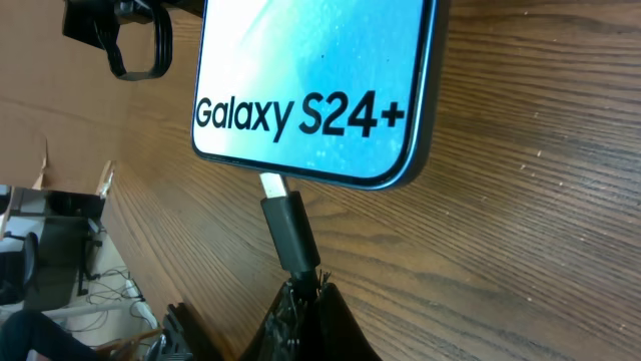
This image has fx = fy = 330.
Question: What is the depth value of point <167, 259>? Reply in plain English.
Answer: Depth: 0.456 m.

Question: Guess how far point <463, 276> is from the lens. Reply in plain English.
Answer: Approximately 0.198 m.

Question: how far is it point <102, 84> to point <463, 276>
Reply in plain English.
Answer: Close to 0.701 m.

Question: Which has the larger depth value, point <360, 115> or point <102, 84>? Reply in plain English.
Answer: Point <102, 84> sits farther back.

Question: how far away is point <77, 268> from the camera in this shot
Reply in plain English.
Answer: Depth: 3.353 m.

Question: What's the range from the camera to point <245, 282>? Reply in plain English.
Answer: It's about 0.335 m away.

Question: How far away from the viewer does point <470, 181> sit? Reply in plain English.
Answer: Looks like 0.203 m.

